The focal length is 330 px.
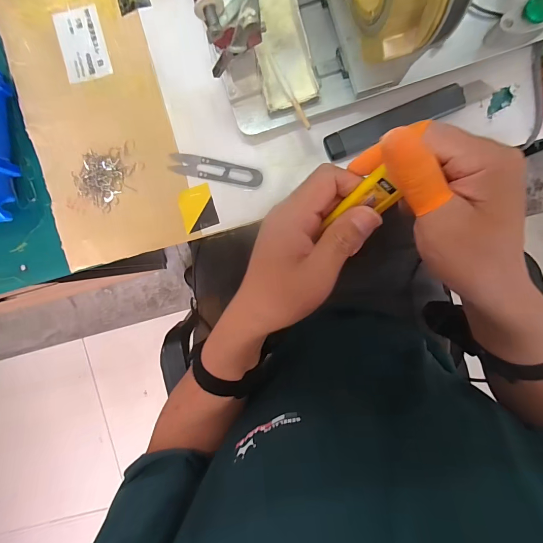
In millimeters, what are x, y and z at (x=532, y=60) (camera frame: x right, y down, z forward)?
(267, -217, 334)

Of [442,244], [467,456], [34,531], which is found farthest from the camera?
[34,531]

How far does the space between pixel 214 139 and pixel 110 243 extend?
0.531 ft

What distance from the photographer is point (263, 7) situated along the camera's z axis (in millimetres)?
307

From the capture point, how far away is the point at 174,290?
113.7cm

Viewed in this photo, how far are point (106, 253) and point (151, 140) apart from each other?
13.4cm

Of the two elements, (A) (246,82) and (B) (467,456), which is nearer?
(B) (467,456)

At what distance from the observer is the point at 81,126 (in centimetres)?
35.1

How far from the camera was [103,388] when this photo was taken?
1.20 metres

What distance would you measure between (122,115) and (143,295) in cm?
86.2

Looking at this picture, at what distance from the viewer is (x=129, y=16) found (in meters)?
0.34

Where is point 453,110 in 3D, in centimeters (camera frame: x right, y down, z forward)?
(18.5, -16.4, 33.0)

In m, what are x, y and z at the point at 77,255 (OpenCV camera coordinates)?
(-0.215, -0.019, 0.356)

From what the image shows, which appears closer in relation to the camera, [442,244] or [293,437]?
[442,244]

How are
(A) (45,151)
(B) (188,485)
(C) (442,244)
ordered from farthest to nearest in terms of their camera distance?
(A) (45,151), (B) (188,485), (C) (442,244)

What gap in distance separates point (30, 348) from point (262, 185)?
4.465 ft

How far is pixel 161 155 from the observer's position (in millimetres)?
348

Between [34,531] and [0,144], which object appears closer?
[0,144]

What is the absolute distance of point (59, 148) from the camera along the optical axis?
34.9 centimetres

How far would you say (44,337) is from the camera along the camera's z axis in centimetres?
121.0

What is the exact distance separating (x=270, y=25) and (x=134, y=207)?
23.1 cm

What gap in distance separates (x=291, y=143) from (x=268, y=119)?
36mm

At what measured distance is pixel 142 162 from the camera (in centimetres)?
35.2
